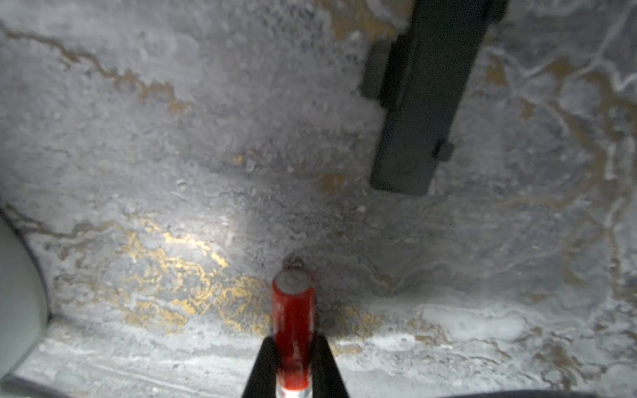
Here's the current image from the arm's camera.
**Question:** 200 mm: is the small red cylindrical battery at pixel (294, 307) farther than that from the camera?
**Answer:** No.

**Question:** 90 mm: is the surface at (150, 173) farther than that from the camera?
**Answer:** No.

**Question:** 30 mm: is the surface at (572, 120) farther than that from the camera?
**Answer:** Yes.

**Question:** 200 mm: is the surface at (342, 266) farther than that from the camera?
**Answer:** No.

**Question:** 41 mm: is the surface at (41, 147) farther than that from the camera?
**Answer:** Yes.

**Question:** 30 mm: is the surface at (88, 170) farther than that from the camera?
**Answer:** Yes.

